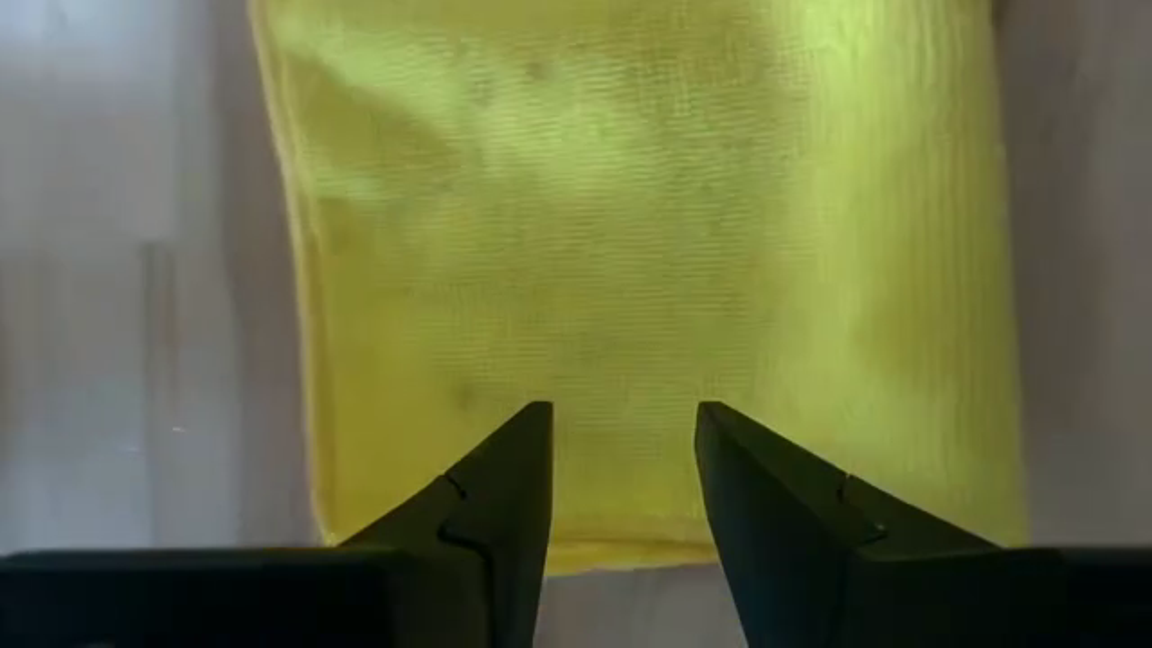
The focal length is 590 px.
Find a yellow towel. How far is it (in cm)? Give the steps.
Position in the image: (650, 198)
Edge pixels: (302, 293), (1006, 247)
Apparent size = √((1006 − 302)² + (293 − 247)²) = 706 px
Physical size ≈ 15.4 cm
Distance = focal length × physical size ÷ apparent size = 590 × 15.4 ÷ 706 = 12.9 cm
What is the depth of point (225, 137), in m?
0.147
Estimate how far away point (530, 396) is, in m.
0.132
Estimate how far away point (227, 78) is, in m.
0.144
